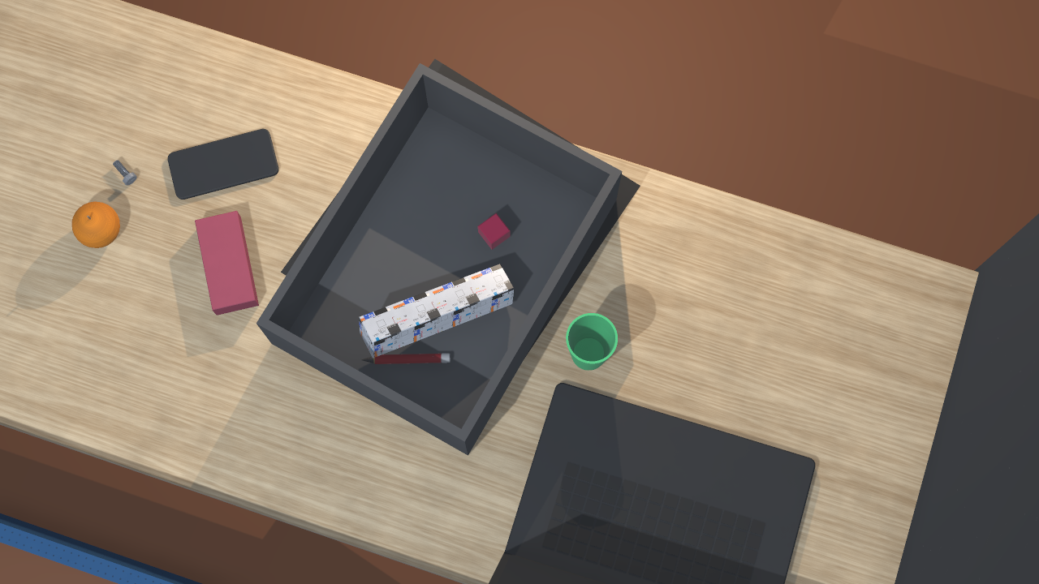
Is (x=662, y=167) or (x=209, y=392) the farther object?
(x=662, y=167)

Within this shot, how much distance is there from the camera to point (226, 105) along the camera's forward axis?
6.776 ft

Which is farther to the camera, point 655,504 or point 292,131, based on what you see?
point 292,131

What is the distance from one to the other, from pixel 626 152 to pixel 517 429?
876 mm

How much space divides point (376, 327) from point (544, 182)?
31.8 cm

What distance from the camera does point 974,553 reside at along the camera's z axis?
1.58 metres

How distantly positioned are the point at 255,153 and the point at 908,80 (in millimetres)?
1284

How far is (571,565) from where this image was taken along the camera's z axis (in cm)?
189.9

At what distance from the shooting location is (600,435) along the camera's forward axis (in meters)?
1.94

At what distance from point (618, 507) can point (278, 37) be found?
1251 mm

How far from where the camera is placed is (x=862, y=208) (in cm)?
266.6

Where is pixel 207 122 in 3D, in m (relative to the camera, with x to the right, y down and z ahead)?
(-0.428, -0.233, 2.059)

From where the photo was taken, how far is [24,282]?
2.00 metres

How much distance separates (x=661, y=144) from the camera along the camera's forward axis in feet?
8.85

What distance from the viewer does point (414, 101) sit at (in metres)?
1.98

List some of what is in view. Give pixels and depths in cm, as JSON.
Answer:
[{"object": "laptop", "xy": [651, 500], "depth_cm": 191.8}, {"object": "bolt", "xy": [127, 175], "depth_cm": 202.0}]

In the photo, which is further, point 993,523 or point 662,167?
point 662,167

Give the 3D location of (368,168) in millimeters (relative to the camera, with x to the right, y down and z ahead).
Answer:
(-195, -160, 1934)
